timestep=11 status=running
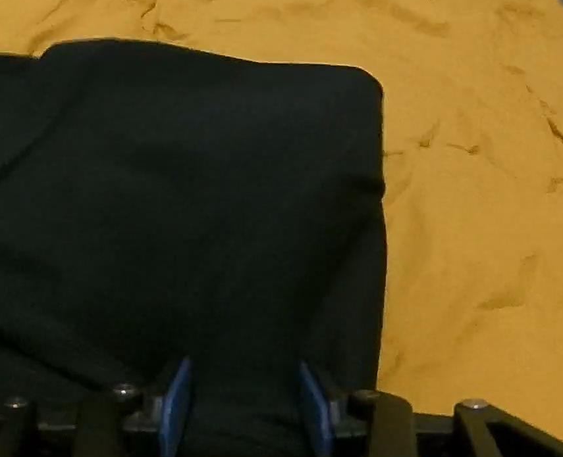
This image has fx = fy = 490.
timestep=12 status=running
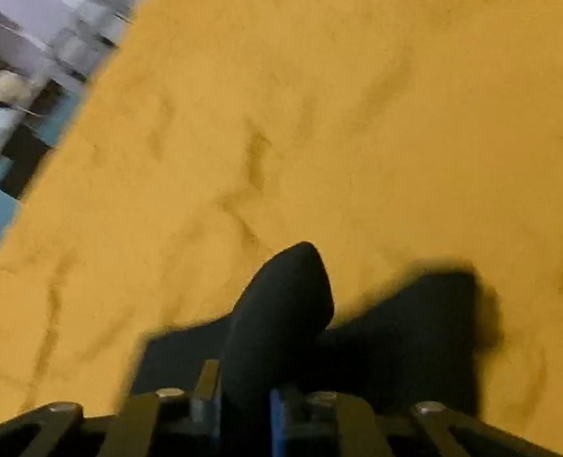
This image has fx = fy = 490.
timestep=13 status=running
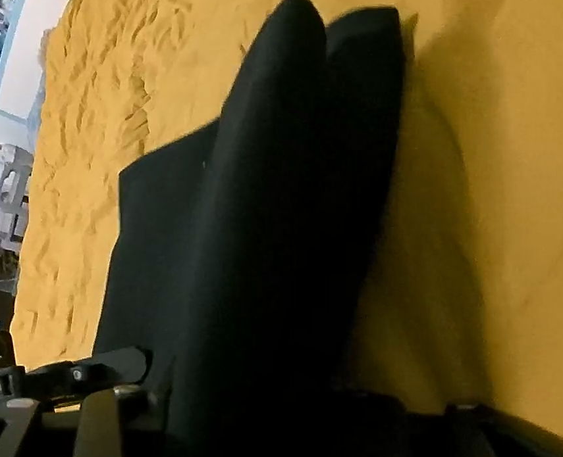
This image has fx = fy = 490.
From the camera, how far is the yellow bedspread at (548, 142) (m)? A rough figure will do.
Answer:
0.10m
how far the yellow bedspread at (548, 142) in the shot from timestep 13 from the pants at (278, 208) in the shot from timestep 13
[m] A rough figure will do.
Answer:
0.07m
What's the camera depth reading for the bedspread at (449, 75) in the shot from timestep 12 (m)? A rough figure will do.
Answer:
0.27m
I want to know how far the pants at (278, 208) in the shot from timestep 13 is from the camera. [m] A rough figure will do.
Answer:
0.10m
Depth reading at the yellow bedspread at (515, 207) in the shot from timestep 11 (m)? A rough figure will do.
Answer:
0.24m
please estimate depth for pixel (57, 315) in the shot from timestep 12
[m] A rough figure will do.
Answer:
0.54m
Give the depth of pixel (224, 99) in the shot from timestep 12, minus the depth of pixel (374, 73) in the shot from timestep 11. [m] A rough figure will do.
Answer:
0.23m
